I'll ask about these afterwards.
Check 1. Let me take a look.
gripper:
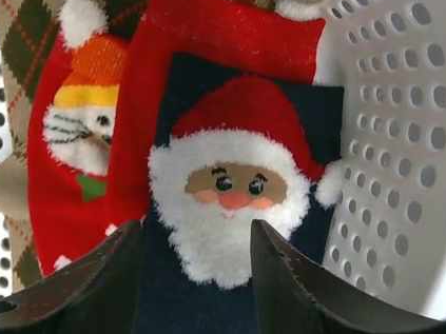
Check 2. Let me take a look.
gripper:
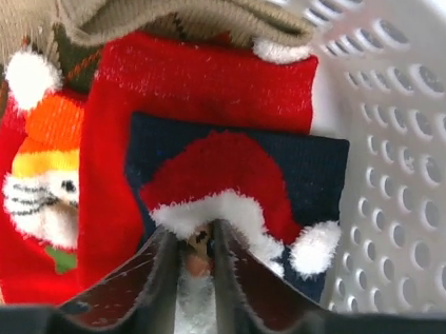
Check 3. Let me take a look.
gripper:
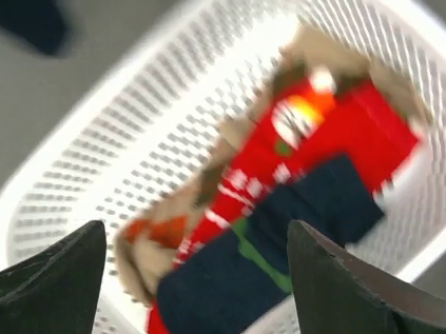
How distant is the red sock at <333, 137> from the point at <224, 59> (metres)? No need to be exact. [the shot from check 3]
about 0.12 m
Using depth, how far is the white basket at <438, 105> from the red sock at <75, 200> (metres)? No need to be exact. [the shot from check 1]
about 0.14 m
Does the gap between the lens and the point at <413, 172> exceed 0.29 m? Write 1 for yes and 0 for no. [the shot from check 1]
0
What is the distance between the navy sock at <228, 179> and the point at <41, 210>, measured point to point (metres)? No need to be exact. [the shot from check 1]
about 0.08 m
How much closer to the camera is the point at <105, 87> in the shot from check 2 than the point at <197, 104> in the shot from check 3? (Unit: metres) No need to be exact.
0.25 m
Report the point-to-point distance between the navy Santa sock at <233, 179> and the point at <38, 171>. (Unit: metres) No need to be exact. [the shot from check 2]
about 0.07 m
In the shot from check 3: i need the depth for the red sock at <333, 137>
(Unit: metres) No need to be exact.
about 0.34 m
